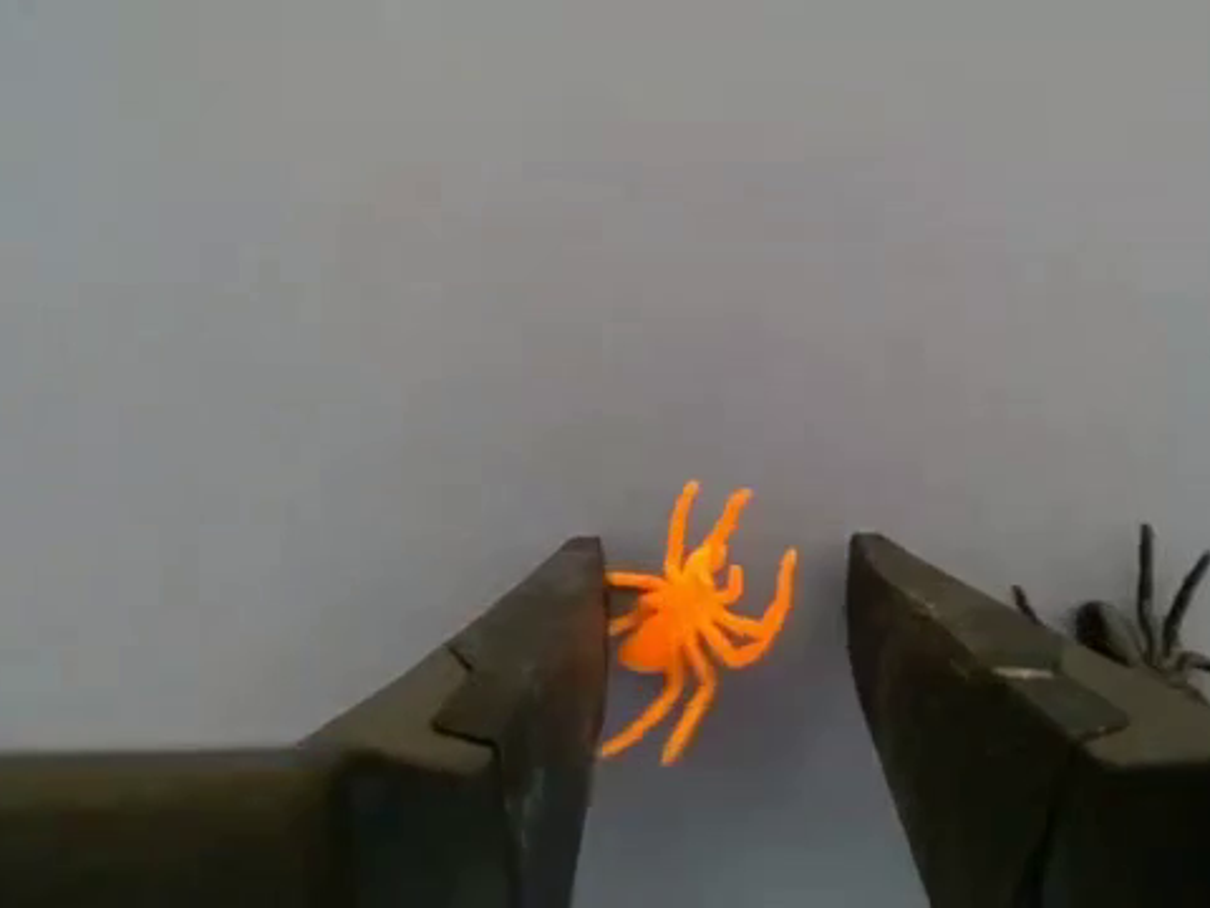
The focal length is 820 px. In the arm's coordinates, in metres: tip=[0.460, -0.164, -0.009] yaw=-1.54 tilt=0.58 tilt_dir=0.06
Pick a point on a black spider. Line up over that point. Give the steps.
Black spider: at (1148, 629)
Where the gripper would land: (719, 591)
Offset right in the image ≈ 0.052 m
Offset up in the image ≈ -0.006 m
Image right, in the arm's axes = (cos(yaw), sin(yaw)) = (cos(-1.54), sin(-1.54)) = (0.031, -1.000)
Image up, in the arm's axes = (-sin(yaw), cos(yaw)) = (1.000, 0.031)
Move = offset right × image right + offset up × image up = 0.052 × (0.031, -1.000) + (-0.006) × (1.000, 0.031) = (-0.004, -0.052) m
Target = tip + move = (0.460, -0.164) + (-0.004, -0.052) = (0.456, -0.216) m
Distance to move = √((-0.004)² + (-0.052)²) = 0.052 m
Lined up to begin with (within 0.02 m)? 0.052 ≥ 0.02, so no
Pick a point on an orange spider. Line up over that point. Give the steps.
Orange spider: at (697, 609)
Where the gripper would land: (719, 591)
Offset right in the image ≈ -0.003 m
Offset up in the image ≈ -0.003 m
Image right, in the arm's axes = (cos(yaw), sin(yaw)) = (cos(-1.54), sin(-1.54)) = (0.031, -1.000)
Image up, in the arm's axes = (-sin(yaw), cos(yaw)) = (1.000, 0.031)
Move = offset right × image right + offset up × image up = -0.003 × (0.031, -1.000) + (-0.003) × (1.000, 0.031) = (-0.003, 0.003) m
Target = tip + move = (0.460, -0.164) + (-0.003, 0.003) = (0.457, -0.161) m
Distance to move = √((-0.003)² + 0.003²) = 0.004 m
Lined up to begin with (within 0.02 m)? 0.004 < 0.02, so yes
